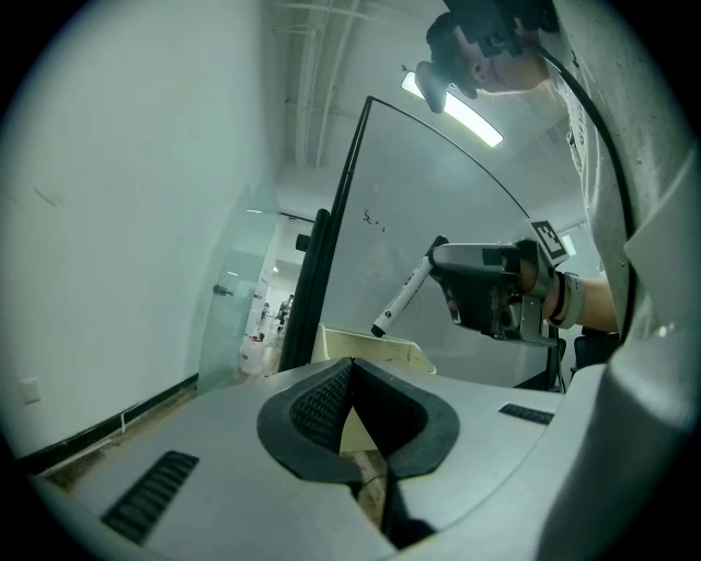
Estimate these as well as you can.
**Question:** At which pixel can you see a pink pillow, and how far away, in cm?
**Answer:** I don't see any pink pillow in this image.

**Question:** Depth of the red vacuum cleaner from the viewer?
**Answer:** I don't see a red vacuum cleaner.

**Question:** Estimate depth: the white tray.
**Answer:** The photo places the white tray at a depth of 18.8 centimeters.

